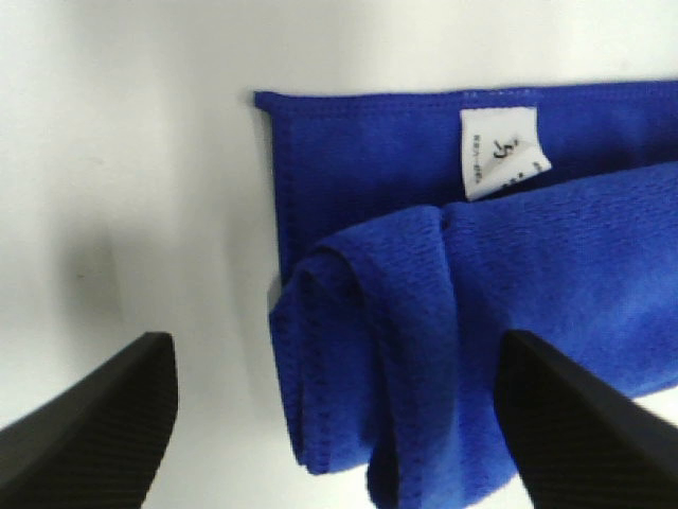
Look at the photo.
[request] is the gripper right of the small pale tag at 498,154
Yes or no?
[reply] No.
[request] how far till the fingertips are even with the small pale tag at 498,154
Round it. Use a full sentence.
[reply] The forward distance from the fingertips along the gripper's pointing direction to the small pale tag at 498,154 is 2 in.
